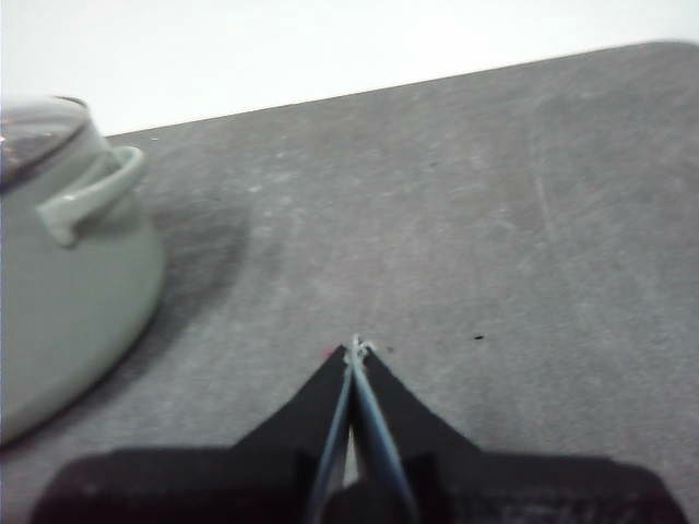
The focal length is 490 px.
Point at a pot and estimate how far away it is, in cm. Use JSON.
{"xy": [83, 259], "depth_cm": 27.2}
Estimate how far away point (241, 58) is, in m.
0.69
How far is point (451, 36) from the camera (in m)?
0.67
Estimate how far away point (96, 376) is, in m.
0.29
